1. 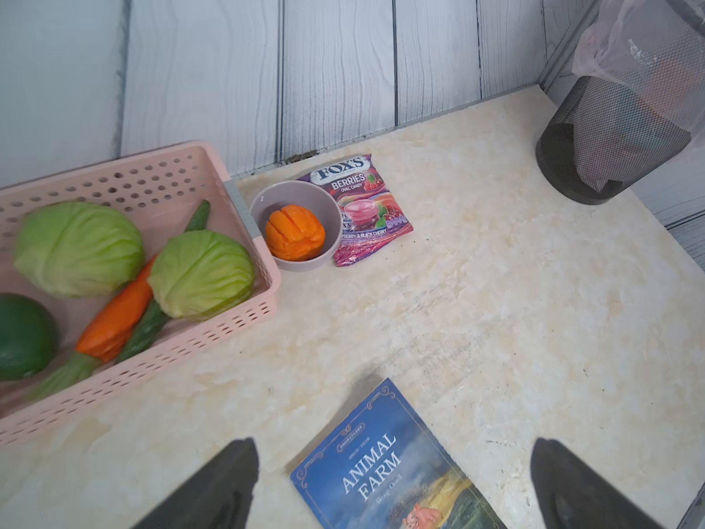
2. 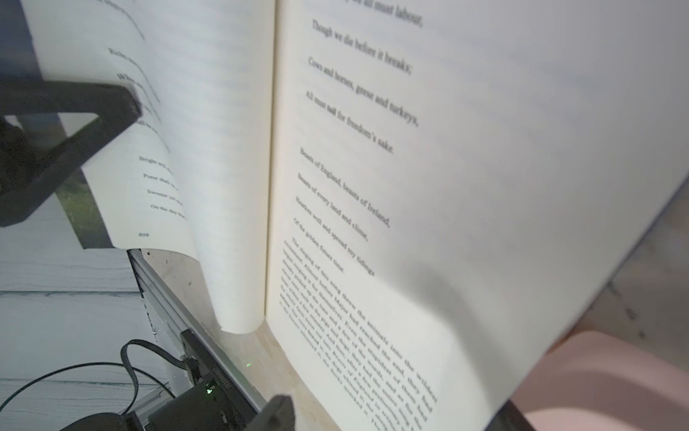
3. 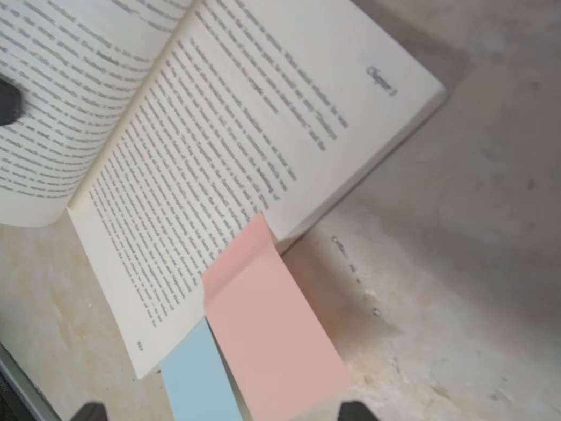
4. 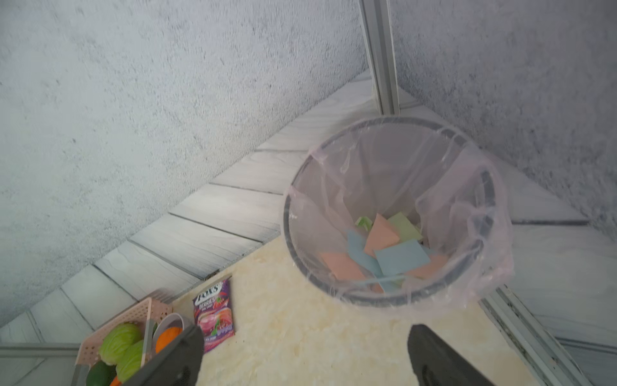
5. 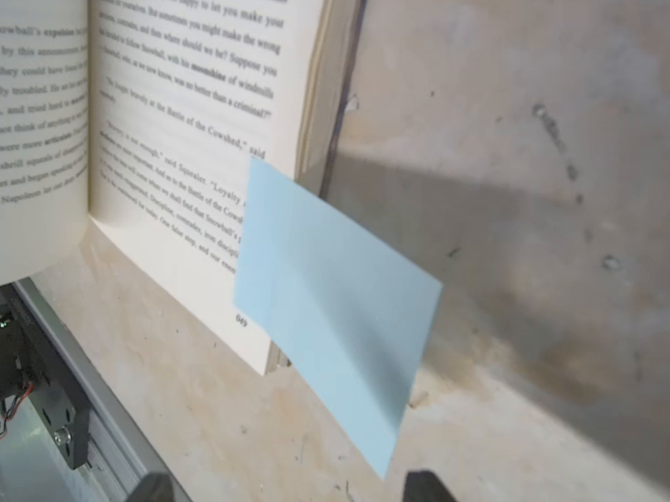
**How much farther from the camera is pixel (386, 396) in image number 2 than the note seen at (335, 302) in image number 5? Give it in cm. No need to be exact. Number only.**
4

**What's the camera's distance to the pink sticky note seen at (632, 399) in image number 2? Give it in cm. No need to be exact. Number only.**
8

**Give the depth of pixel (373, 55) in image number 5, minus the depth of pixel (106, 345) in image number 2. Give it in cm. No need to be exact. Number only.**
-45

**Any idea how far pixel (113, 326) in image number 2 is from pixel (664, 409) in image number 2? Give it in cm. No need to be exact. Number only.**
66

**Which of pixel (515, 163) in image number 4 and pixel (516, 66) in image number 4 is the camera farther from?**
pixel (515, 163) in image number 4

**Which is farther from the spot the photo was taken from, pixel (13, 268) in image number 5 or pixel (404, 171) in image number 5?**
pixel (13, 268) in image number 5

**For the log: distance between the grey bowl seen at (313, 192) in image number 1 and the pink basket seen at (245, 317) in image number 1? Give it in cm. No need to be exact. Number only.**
17

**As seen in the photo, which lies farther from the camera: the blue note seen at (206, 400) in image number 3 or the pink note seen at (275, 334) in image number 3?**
blue note

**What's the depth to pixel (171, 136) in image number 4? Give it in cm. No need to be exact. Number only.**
40

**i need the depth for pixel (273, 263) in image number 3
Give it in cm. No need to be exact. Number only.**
16

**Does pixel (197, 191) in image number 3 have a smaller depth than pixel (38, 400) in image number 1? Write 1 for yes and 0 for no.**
1

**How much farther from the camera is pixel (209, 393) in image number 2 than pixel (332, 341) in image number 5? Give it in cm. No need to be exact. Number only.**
23

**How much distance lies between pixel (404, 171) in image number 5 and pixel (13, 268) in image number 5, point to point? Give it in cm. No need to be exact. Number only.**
16

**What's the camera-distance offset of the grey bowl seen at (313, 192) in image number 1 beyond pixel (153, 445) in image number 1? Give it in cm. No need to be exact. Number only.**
9

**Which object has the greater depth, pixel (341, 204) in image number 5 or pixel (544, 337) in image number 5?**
pixel (341, 204) in image number 5

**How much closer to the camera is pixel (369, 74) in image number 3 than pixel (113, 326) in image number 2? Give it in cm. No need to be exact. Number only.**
41

